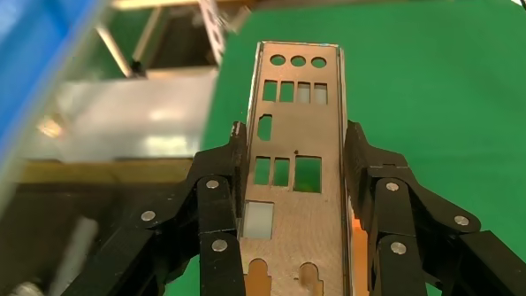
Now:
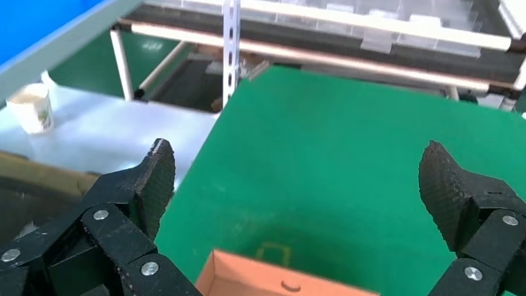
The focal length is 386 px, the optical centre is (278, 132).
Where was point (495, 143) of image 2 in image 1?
[483, 34]
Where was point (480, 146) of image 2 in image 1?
[469, 42]
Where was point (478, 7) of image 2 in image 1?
out of view
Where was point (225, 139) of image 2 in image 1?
[227, 98]
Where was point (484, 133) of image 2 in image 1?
[471, 27]
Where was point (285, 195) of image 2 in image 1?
hidden
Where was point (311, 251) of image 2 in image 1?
hidden
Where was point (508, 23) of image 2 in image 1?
out of view
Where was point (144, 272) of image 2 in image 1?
on the gripper
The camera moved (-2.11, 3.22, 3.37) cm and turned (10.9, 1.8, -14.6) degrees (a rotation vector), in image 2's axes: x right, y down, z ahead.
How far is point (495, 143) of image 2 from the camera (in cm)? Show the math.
Match in image 1: (483, 34)
Lens distortion: small
Without the rotation = (483, 34) rotated by (-10.9, -1.8, 14.6) degrees = (473, 161)
Shift in x = 473 - 495 = -22 px
Pixels from centre = 473 - 278 = 195 px
Depth = (focal length * move right - pixels from centre * move ahead) / shift = (386 * (-2.11) - 195 * 3.37) / (-22) = (-814.46 - 657.15) / (-22) = -1471.61 / (-22) = 66.9 cm
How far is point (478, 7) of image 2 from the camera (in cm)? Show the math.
Match in image 1: out of view, so can't triangulate
Depth by eye: about 110.9 cm
